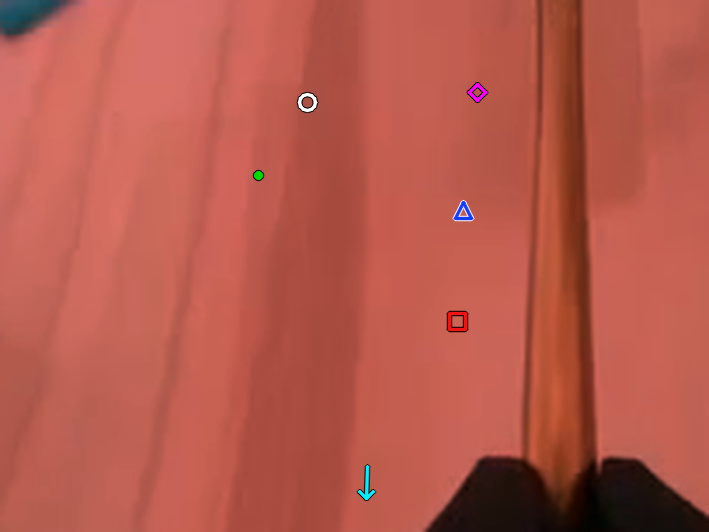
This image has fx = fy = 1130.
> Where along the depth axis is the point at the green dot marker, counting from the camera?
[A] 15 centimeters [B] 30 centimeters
[B] 30 centimeters
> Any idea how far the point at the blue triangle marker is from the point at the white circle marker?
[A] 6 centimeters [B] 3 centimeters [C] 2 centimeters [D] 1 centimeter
[A] 6 centimeters
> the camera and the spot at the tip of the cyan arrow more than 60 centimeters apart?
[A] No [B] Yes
[A] No
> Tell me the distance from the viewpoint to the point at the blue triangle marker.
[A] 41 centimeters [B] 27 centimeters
[B] 27 centimeters
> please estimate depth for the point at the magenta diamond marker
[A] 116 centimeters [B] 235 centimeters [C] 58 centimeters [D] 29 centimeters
[D] 29 centimeters
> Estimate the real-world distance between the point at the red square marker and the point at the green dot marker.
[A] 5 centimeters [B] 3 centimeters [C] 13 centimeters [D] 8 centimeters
[D] 8 centimeters
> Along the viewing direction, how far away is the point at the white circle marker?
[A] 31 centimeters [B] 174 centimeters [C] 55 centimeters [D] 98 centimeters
[A] 31 centimeters
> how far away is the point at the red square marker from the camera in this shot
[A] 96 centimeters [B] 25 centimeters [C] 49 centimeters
[B] 25 centimeters
